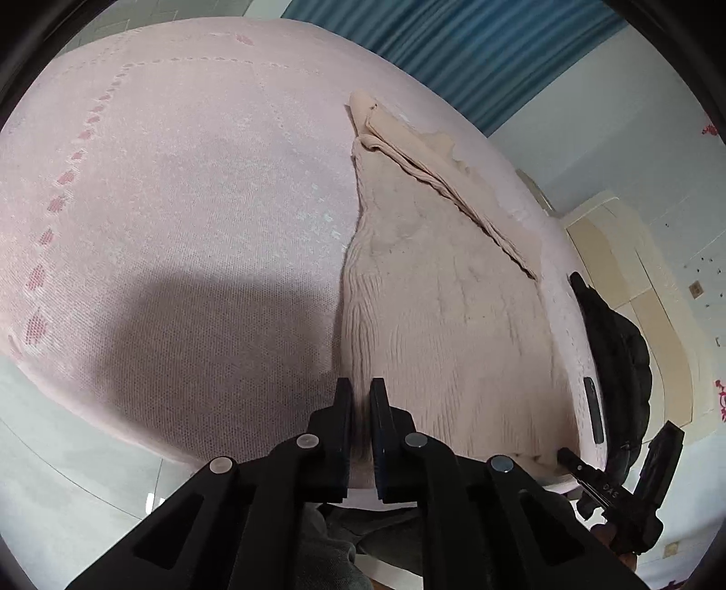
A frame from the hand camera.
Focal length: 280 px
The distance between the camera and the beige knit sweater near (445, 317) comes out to 7.6 inches.
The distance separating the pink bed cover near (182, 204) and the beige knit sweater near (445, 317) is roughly 7.3 inches.
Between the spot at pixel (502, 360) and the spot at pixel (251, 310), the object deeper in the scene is the spot at pixel (502, 360).
